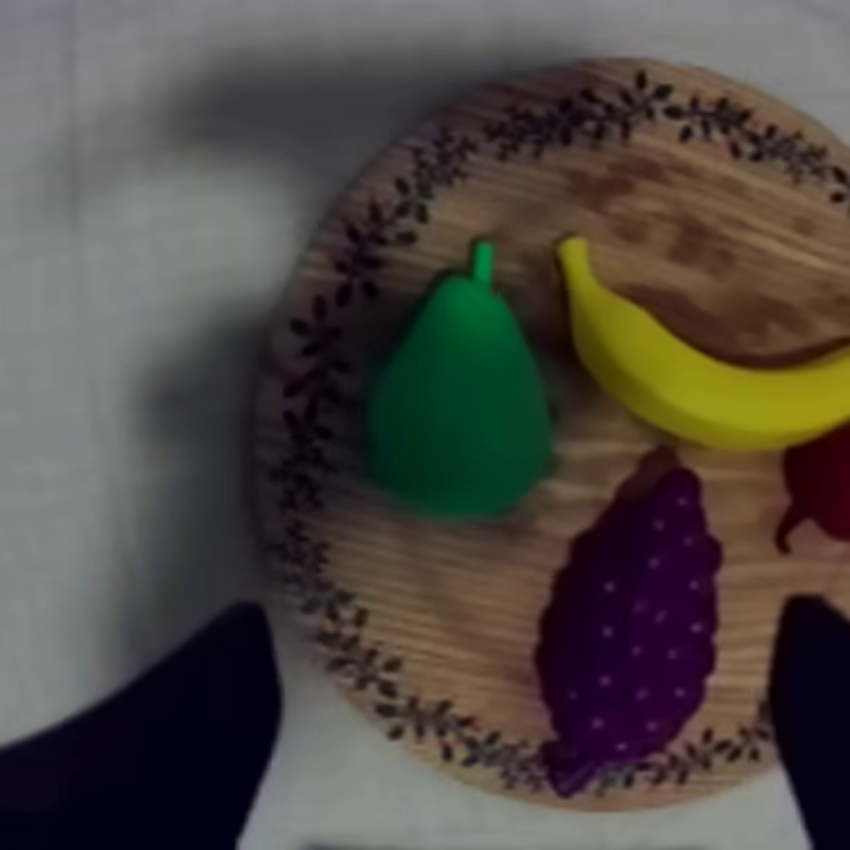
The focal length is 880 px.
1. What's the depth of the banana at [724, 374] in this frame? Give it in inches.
12.5 inches.
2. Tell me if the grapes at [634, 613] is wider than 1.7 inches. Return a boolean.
True
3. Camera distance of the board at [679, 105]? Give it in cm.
33.0 centimetres.
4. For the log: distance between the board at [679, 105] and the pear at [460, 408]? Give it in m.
0.154 metres.
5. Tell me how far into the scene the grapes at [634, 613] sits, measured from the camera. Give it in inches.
12.0 inches.
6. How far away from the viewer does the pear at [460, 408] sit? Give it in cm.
27.7 centimetres.
